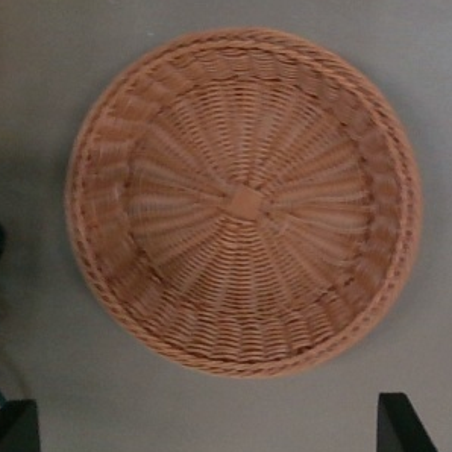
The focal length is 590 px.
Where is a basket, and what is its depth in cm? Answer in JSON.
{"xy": [246, 200], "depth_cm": 52.1}
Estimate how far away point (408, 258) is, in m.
0.481
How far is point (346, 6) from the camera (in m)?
0.504
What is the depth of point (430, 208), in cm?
53.1
